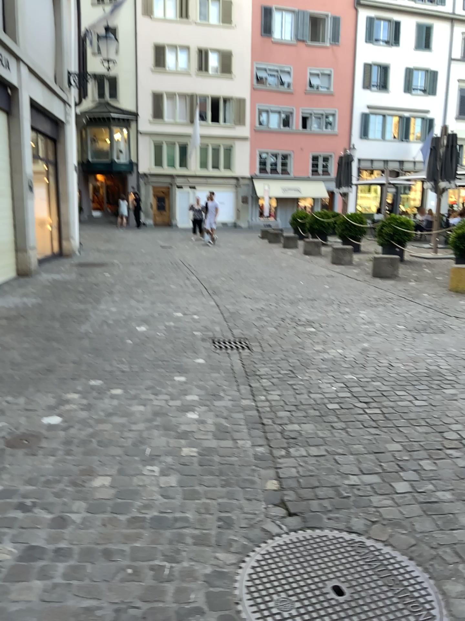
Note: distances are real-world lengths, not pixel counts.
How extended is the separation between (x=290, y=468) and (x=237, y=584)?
892 millimetres

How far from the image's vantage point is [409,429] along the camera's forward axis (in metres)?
3.08

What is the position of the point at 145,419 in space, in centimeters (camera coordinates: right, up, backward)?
(-54, -72, -320)

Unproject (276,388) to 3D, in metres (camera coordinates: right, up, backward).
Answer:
(0.33, -0.63, -3.84)

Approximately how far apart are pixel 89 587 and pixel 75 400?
1808mm

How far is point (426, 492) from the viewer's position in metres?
2.39

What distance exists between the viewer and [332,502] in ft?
7.69

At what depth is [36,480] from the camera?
2441mm

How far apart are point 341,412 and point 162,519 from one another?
5.16 feet

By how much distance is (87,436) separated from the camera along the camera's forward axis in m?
2.92

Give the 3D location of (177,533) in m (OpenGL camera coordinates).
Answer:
(-0.22, -0.94, -2.09)

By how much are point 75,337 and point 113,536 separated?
308 centimetres

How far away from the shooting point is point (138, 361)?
436 centimetres

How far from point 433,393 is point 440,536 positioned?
1.75 metres

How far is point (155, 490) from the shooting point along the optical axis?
2.40 metres

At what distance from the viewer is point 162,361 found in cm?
439

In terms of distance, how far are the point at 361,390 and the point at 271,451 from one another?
3.89ft

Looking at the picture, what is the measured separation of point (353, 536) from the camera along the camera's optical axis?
211 cm
